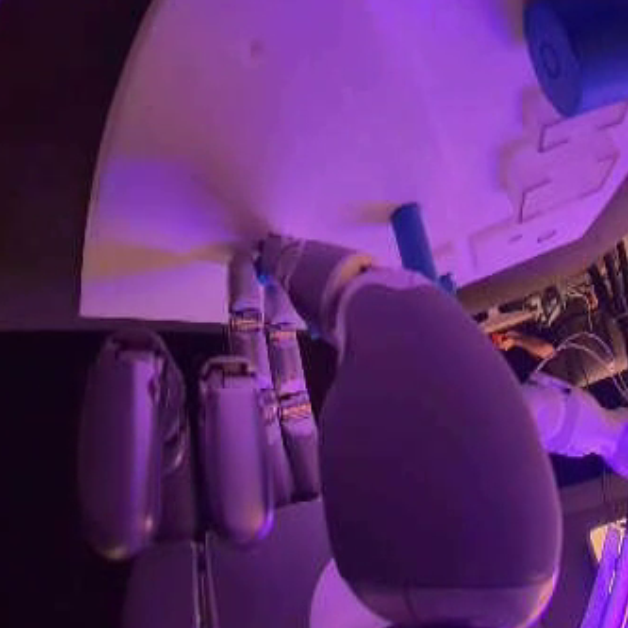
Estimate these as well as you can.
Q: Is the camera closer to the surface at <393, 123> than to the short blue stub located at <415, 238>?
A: yes
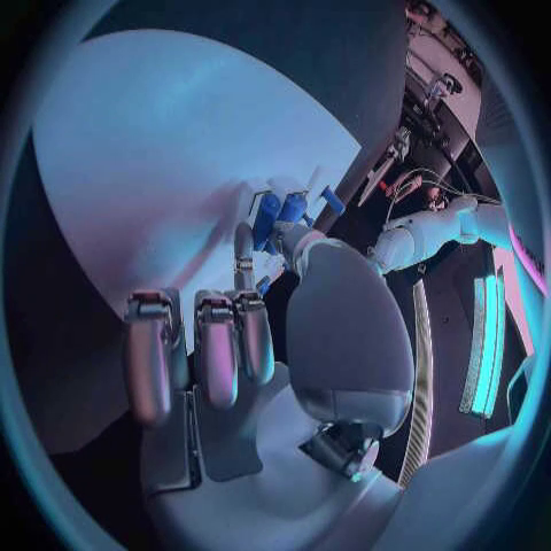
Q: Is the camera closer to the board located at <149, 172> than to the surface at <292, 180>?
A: yes
